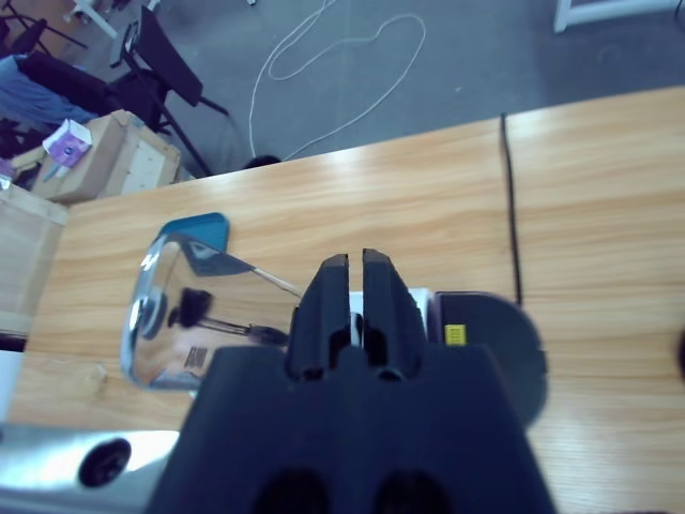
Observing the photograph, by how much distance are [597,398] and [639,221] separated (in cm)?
21.3

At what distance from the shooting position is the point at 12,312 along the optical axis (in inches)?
33.88

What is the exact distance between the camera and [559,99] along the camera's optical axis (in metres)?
1.23

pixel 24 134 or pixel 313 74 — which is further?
pixel 24 134

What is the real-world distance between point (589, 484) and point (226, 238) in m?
0.61

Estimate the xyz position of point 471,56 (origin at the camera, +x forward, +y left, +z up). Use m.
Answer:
(1.452, -0.552, 0.993)

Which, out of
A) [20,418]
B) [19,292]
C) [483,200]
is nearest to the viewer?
[483,200]

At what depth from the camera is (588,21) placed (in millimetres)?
1307

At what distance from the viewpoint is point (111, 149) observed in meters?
1.14

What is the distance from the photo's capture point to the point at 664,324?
1.079 feet

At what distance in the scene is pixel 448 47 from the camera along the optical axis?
1.51 m

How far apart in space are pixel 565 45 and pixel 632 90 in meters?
0.35

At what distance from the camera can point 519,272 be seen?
39.6cm

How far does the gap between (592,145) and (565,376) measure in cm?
30.3

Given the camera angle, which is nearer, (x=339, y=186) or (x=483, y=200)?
(x=483, y=200)

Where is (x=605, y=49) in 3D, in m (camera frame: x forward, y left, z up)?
(1.237, -1.023, 0.896)

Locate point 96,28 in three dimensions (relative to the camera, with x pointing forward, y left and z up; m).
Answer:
(3.179, 2.654, 2.543)

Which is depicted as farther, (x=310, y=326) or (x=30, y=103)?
(x=30, y=103)

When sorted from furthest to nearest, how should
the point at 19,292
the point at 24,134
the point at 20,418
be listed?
the point at 24,134 > the point at 19,292 > the point at 20,418

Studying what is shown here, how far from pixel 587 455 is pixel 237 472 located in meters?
0.41

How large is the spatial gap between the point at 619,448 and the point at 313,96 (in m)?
1.87

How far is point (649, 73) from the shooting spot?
1141mm

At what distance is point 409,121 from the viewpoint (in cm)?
144.6
